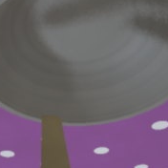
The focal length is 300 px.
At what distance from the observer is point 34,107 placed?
148mm

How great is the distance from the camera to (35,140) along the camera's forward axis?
0.230m

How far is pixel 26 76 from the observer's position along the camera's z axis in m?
0.145

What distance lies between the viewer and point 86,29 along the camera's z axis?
136 mm

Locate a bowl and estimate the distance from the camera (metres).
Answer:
(88, 41), 0.142 metres

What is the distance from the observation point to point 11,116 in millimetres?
199

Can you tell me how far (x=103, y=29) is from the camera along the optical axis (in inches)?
5.39

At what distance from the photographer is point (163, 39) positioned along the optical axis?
13.2 cm

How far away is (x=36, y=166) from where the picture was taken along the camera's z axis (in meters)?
0.271
